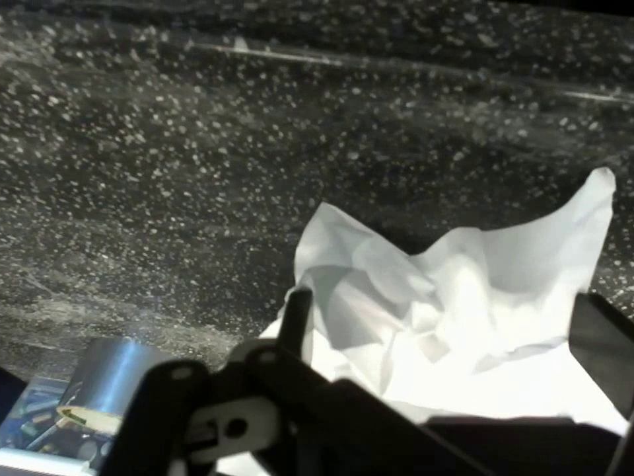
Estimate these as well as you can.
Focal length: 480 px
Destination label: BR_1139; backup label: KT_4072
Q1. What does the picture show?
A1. A black gripper is at a crumpled white sheet on a dark speckled surface, with a shiny silvery-blue roll at the lower left.

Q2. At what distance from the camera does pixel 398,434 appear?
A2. 80 millimeters.

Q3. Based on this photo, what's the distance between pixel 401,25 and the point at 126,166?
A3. 110 millimeters.

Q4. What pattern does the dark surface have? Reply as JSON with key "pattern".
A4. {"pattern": "light speckles"}

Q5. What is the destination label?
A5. BR_1139

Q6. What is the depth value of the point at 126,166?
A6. 180 millimeters.

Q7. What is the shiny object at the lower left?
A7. It looks like a roll of silvery tape.

